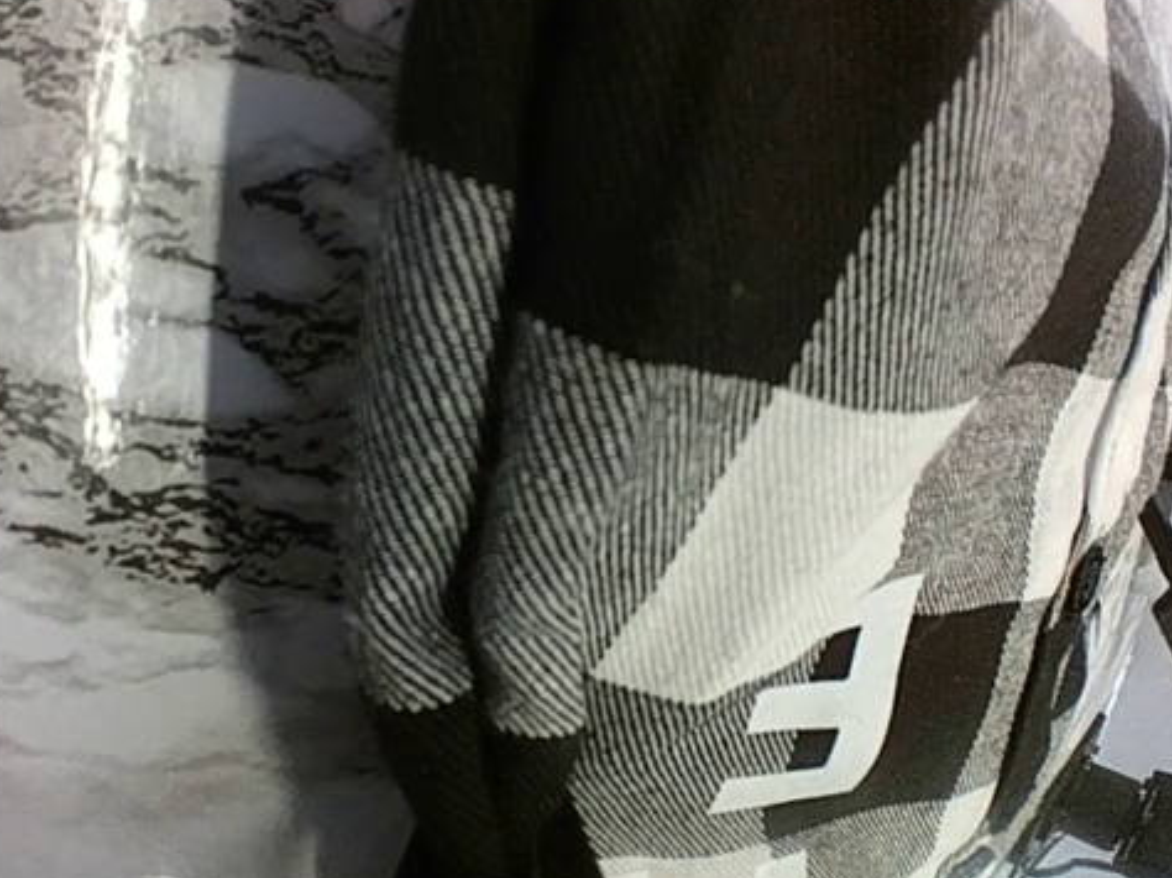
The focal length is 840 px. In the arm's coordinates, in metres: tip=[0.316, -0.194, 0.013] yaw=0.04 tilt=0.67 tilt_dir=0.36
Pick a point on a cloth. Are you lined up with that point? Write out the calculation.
Cloth: pixel (777, 335)
Spot straight below the gripper: (463, 776)
Error right in the image ≈ 0.003 m
Error up in the image ≈ 0.062 m
Image right, in the arm's axes = (cos(yaw), sin(yaw)) = (cos(0.04), sin(0.04)) = (0.999, 0.040)
Image up, in the arm's axes = (-sin(yaw), cos(yaw)) = (-0.040, 0.999)
Move = error right × image right + error up × image up = 0.003 × (0.999, 0.040) + 0.062 × (-0.040, 0.999) = (0.001, 0.062) m
Goal = tip + move = (0.316, -0.194) + (0.001, 0.062) = (0.317, -0.132) m
Distance to move = √(0.001² + 0.062²) = 0.062 m
Lined up (within 0.02 m)? 0.062 ≥ 0.02, so no
